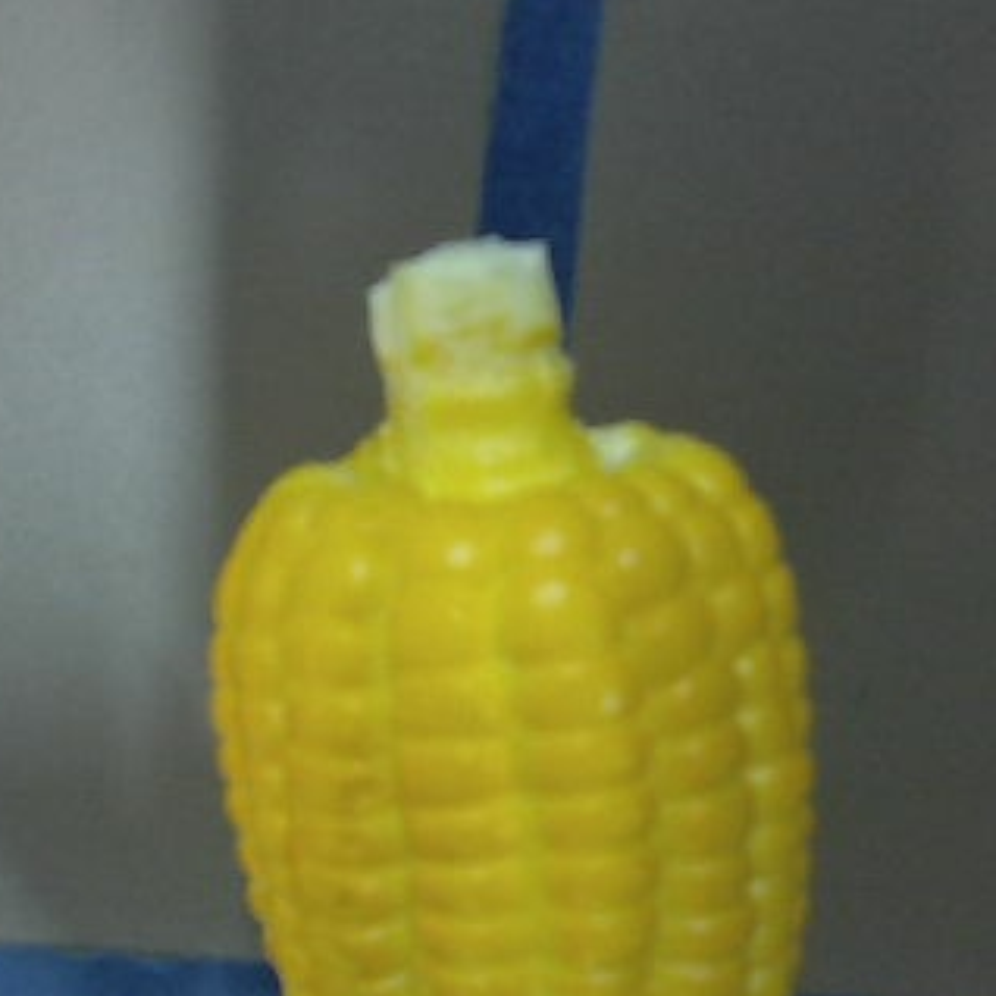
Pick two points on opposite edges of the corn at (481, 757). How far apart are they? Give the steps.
True span: about 4.9 cm
Edge pixels: (220, 757), (809, 757)
Span in the image = 809 - 220 = 589 px
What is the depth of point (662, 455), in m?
0.120
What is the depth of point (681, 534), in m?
0.115
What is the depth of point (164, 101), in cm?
15.3
